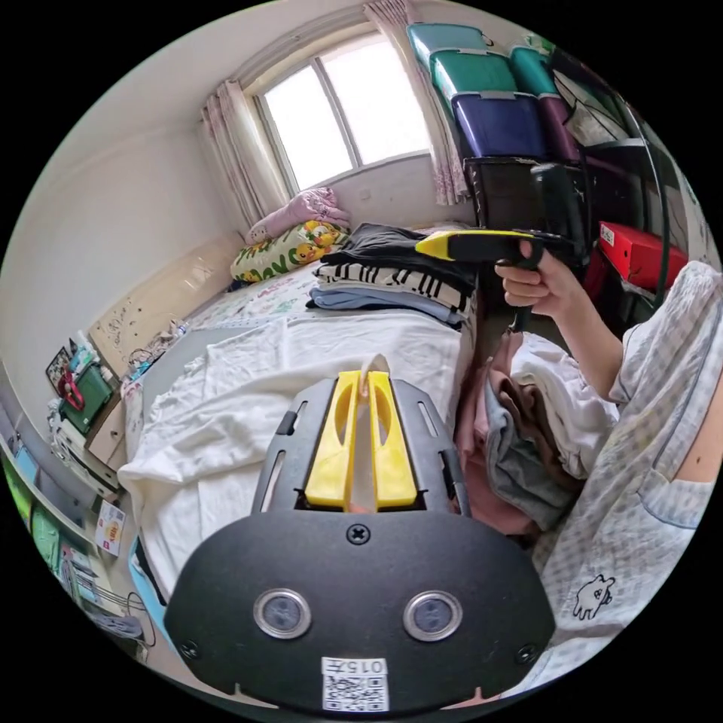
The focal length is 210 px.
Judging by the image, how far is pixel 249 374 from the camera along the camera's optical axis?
1.479 feet

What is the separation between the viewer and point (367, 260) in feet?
1.784

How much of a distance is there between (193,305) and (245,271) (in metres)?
0.922

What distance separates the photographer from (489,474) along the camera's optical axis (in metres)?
0.352

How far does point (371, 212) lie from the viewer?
1765 mm

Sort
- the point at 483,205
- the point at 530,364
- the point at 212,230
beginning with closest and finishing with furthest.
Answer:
the point at 530,364 < the point at 483,205 < the point at 212,230

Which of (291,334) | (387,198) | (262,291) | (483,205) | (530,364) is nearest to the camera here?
(530,364)

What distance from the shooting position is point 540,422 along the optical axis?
30.9 centimetres

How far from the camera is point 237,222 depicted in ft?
7.418

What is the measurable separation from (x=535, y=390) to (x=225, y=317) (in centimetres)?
156.0

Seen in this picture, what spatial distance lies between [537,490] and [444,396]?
35.3 centimetres

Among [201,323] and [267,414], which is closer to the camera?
[267,414]

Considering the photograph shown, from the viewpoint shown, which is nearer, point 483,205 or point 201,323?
point 483,205

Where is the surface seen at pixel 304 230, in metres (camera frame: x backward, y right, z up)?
(-1.477, -0.483, 1.137)

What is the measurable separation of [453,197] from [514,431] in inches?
69.80

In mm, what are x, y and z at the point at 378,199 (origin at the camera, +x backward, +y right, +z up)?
(-1649, 143, 1634)

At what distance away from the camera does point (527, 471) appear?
36.0cm

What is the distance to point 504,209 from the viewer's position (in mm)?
806

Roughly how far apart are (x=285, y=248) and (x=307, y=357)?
1.579 m

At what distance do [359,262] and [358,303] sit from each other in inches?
4.64

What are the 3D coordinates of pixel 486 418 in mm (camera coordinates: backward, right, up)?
(-386, 254, -101)

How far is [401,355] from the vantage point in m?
0.357

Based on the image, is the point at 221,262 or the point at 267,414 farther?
the point at 221,262
